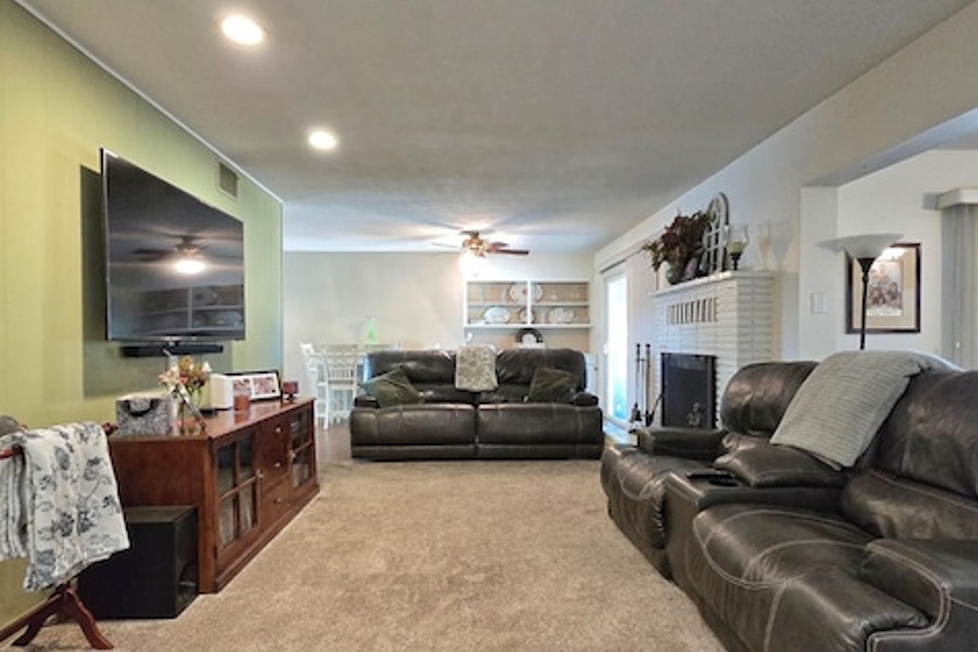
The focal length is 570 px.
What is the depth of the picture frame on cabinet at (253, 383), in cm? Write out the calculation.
Endpoints: (234, 388), (281, 384)
Real size ≈ 32.0 cm
Size in the image = sqrt((281 - 234)^2 + (388 - 384)^2) = 47 px
Distance from the camera = focal length * real size / size in the image = 570 * 32.0 / 47 = 388.1 cm
